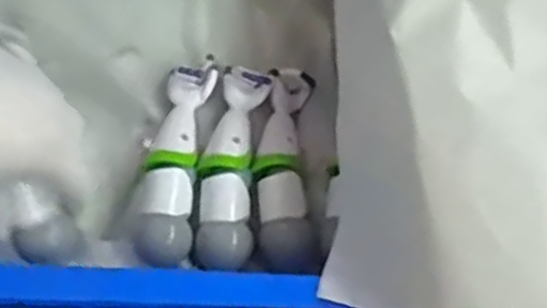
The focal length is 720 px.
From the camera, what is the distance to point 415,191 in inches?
14.47

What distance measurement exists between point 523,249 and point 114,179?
0.865 ft

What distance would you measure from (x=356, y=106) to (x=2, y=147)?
195 millimetres

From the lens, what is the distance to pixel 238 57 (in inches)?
19.90

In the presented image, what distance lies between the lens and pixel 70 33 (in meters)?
0.484

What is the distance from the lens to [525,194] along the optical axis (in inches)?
13.83

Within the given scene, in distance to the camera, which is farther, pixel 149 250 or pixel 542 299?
pixel 149 250

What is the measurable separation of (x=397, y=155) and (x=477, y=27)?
0.084 meters

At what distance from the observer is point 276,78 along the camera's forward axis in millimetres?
492

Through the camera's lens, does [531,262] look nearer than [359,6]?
Yes

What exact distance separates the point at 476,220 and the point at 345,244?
8.0 centimetres

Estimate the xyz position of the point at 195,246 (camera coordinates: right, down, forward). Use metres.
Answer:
(-0.049, 0.057, 0.448)

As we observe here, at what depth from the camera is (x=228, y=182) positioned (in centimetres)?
45.6

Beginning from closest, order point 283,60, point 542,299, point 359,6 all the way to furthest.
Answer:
point 542,299
point 359,6
point 283,60

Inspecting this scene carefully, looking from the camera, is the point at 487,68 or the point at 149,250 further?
the point at 149,250

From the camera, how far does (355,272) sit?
0.384 metres

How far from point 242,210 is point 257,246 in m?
0.025

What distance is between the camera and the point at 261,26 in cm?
52.2

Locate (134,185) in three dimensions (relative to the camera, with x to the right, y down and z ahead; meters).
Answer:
(-0.090, 0.020, 0.467)

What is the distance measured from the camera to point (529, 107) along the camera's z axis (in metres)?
0.375

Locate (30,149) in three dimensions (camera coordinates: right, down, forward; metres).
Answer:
(-0.111, -0.002, 0.329)

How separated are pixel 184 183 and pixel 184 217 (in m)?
0.022

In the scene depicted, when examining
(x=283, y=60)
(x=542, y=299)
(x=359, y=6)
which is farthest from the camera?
(x=283, y=60)
